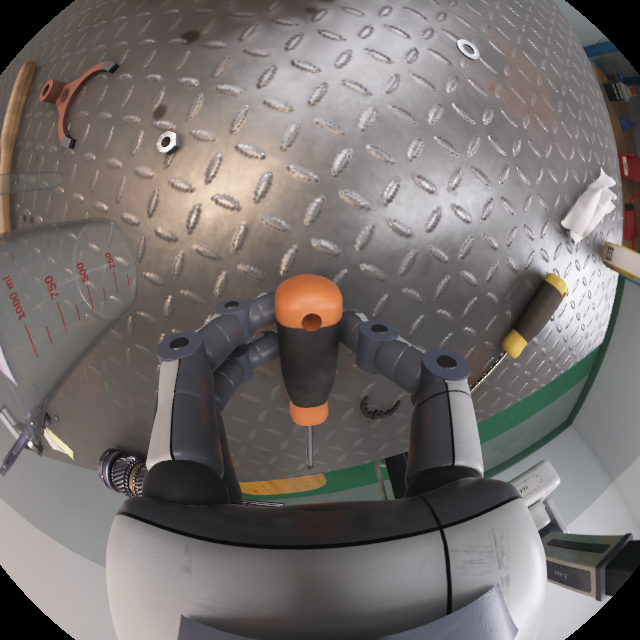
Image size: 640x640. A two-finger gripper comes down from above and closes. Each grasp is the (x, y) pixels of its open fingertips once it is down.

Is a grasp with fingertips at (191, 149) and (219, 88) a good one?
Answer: No

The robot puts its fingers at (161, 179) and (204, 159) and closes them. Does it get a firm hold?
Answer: No

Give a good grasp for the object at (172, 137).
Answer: [[159, 166], [183, 120]]

